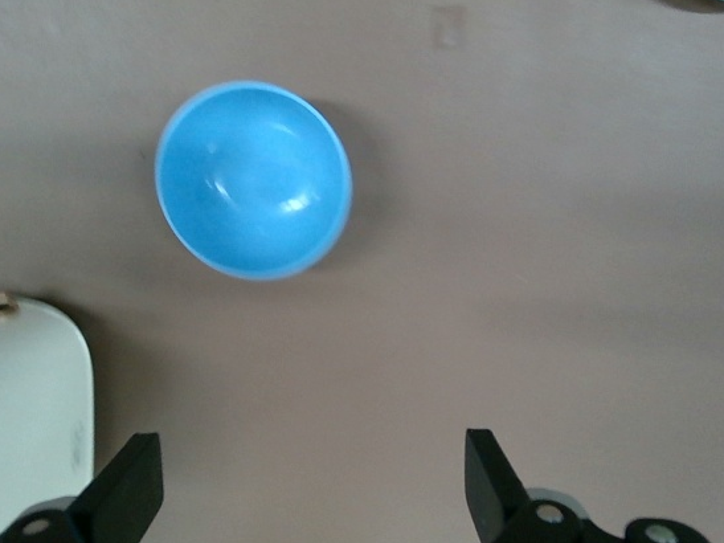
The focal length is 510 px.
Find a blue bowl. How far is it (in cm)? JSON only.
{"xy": [254, 184], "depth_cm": 39.3}
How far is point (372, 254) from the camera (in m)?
0.416
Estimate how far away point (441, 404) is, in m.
0.447
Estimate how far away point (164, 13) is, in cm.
37.6
